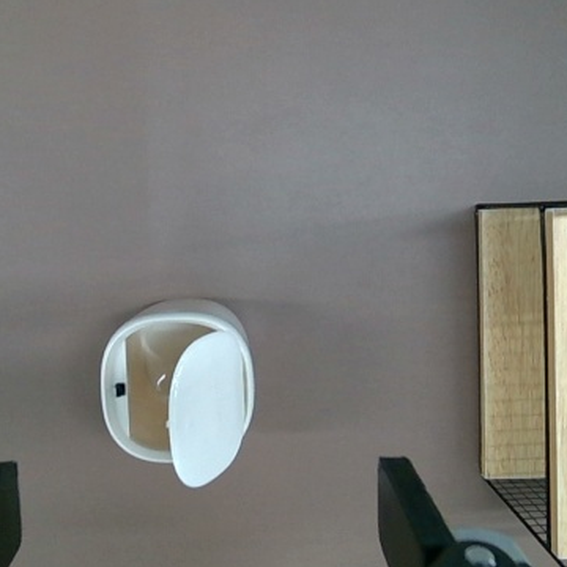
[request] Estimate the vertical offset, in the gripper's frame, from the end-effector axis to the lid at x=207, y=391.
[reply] down 118 millimeters
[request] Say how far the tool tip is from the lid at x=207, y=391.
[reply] 376 millimeters
